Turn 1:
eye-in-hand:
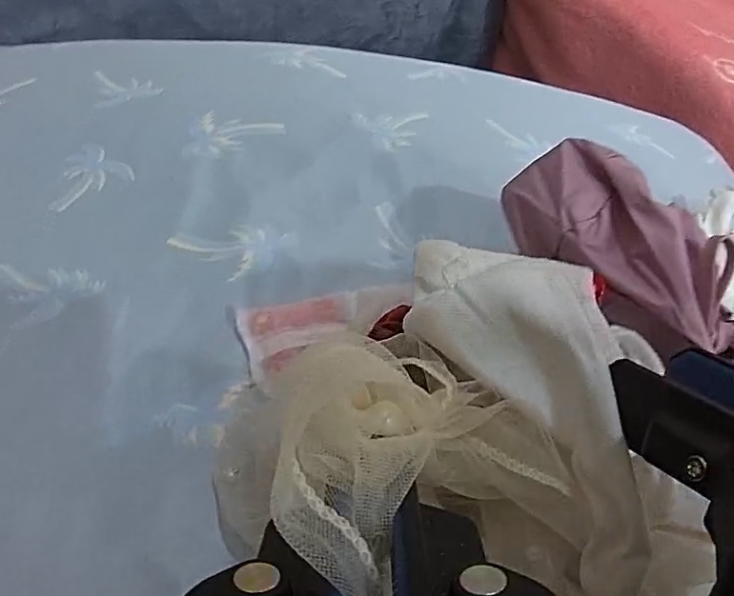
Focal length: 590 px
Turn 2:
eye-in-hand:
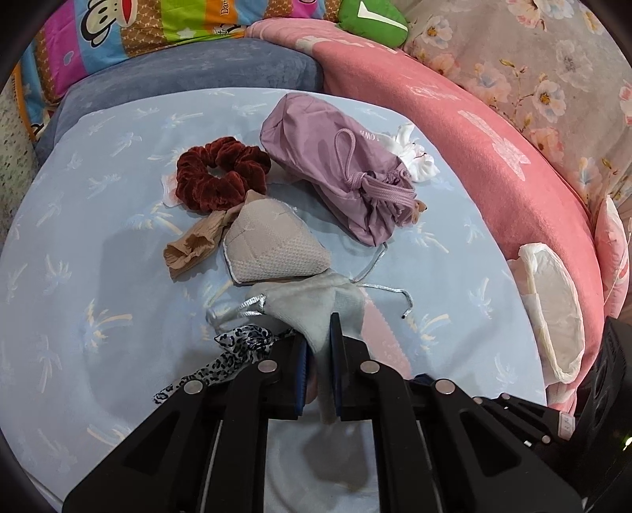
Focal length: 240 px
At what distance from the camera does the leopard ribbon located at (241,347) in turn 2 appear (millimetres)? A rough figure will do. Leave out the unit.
114
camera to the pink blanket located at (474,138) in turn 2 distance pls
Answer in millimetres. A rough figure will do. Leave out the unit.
368
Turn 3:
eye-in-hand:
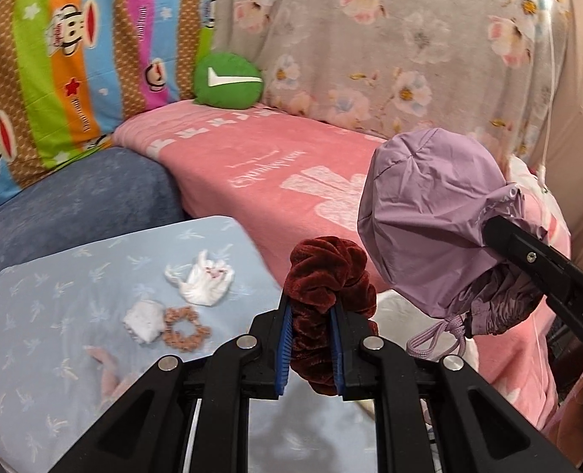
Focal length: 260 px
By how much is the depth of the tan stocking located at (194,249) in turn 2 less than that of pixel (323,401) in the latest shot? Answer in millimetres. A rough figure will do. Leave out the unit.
149
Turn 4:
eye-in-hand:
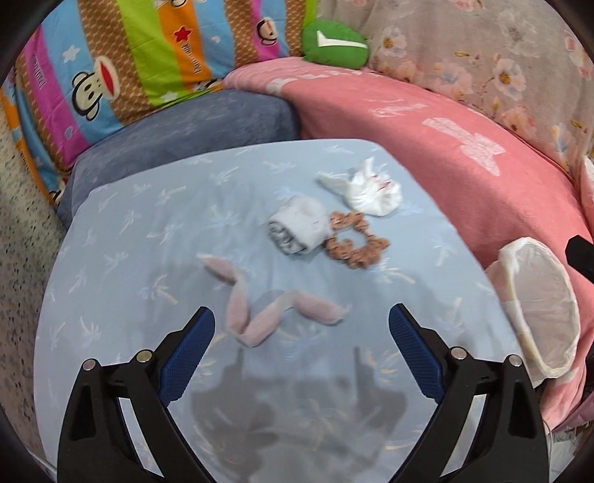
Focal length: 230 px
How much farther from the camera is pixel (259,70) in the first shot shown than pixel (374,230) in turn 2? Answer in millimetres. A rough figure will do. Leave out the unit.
153
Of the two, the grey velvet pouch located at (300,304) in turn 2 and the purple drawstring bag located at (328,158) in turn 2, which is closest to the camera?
grey velvet pouch
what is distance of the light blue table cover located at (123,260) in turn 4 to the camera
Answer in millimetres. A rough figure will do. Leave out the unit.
233
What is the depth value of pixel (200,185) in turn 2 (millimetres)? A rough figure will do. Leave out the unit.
160
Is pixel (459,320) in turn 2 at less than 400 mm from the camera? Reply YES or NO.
YES.
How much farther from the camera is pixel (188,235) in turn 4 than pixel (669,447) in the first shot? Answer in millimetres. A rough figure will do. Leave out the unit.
150
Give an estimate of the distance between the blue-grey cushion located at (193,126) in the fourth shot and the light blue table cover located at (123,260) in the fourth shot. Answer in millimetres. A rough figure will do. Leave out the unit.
454
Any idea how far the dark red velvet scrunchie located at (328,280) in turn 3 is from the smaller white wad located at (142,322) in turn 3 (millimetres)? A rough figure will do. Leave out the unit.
317
